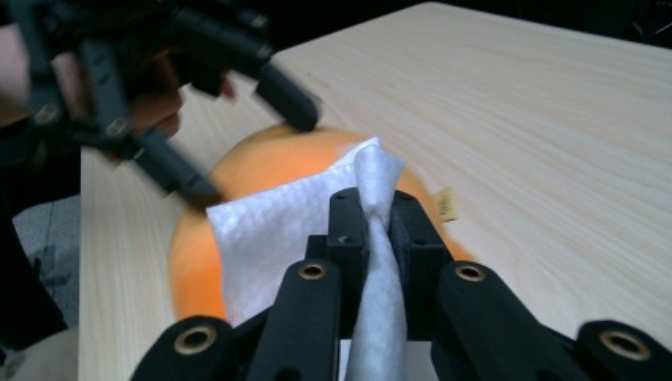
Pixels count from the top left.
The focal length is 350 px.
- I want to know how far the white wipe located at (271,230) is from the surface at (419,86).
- About 333 millimeters.
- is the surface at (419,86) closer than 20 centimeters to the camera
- No.
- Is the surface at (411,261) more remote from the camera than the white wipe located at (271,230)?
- No.
